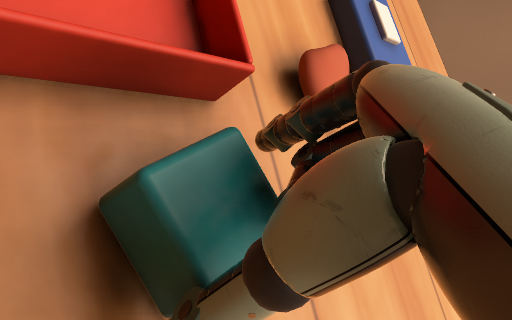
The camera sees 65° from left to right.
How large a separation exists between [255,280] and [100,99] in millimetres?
103

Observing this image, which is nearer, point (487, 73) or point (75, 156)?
point (75, 156)

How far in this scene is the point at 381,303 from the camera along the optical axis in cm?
23.2

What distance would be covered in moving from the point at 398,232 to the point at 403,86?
3.6 centimetres

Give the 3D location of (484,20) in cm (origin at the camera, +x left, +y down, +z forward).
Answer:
(-59.8, -36.5, 105.0)

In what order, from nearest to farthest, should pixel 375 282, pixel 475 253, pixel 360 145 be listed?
pixel 475 253 → pixel 360 145 → pixel 375 282

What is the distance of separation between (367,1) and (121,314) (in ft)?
0.98

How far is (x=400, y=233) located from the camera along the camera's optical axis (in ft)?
0.25

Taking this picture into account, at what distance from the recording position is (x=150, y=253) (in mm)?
129

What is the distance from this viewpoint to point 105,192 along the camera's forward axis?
14.5 cm

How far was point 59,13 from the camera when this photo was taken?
15.3 cm

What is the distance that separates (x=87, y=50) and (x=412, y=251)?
240 mm

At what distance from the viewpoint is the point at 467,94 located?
82 mm

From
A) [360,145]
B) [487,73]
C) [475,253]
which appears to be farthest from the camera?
[487,73]

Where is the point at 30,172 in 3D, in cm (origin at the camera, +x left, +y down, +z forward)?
(7.3, 0.4, 13.1)

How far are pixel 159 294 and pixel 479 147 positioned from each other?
0.11 meters

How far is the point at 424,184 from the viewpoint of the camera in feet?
0.23

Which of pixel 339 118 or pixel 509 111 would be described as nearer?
pixel 509 111

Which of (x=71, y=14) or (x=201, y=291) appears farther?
(x=71, y=14)

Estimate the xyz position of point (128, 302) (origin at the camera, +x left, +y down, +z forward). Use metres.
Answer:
(0.043, 0.049, 0.137)

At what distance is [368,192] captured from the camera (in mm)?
75

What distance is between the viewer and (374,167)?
0.251 ft

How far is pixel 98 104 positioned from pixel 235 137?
2.19 inches
